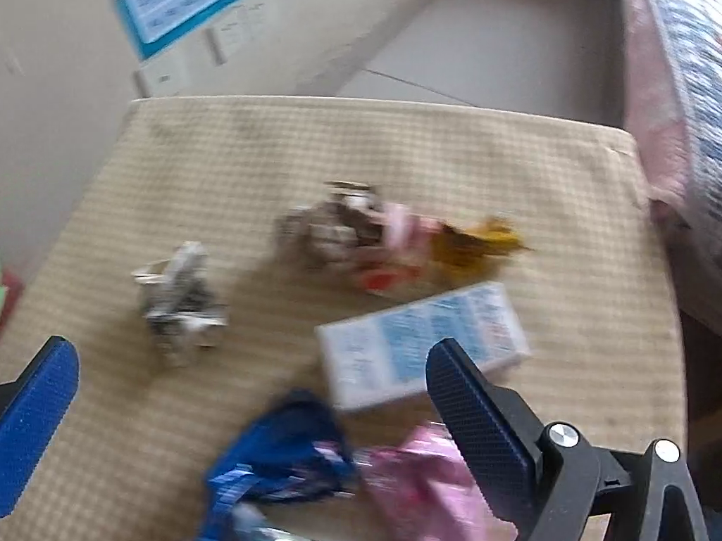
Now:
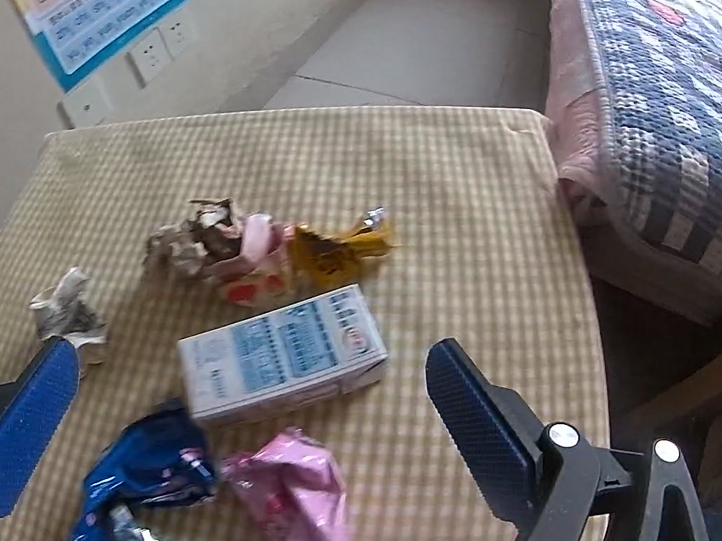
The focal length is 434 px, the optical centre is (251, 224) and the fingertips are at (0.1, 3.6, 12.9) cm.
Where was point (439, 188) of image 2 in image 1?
[549, 196]
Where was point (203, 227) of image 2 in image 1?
[348, 211]
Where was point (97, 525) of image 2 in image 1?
[215, 524]
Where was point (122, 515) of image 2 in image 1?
[245, 512]
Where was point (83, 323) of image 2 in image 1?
[195, 302]
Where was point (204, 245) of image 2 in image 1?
[351, 230]
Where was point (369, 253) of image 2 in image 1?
[497, 253]
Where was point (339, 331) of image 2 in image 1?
[481, 326]
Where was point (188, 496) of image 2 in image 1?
[317, 491]
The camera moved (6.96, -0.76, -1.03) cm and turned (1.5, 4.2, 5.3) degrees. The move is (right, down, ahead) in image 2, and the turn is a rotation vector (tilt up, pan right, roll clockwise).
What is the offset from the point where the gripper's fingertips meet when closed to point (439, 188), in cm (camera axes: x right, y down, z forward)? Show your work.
In image 1: (549, 196)
Lens distortion: too large to triangulate
Depth ≈ 31.7 cm
Right of the camera ≈ 14.8 cm
Down from the camera ≈ -2.8 cm
From the fingertips = (right, down, depth) − fingertips = (14.8, -2.8, 31.7) − (0.1, 3.6, 12.9) = (14.7, -6.4, 18.8) cm
Would the fingertips close on that exact spot? no
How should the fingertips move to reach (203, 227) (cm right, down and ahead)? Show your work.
In image 1: (348, 211)
Lens distortion: small
Without the rotation = (348, 211) rotated by (-1.5, -4.2, -5.3) degrees = (314, 215)
Disparity in x = 314 − 203 = 111 px
Pixels from centre = 314 − 251 = 63 px
Depth = (focal length × move right − pixels from centre × move ahead) / disparity = (434 × 6.96 − 63 × (-1.03)) / 111 = (3020.64 − (-64.89)) / 111 = 3085.53 / 111 = 27.8 cm
Right of the camera = (x − centre x) × depth / focal length = (203 − 251) × 27.8 / 434 = -3.1 cm
Down from the camera = (y − centre y) × depth / focal length = (227 − 224) × 27.8 / 434 = 0.2 cm
From the fingertips = (right, down, depth) − fingertips = (-3.1, 0.2, 27.8) − (0.1, 3.6, 12.9) = (-3.2, -3.4, 14.9) cm
Would the fingertips close on that exact spot? no
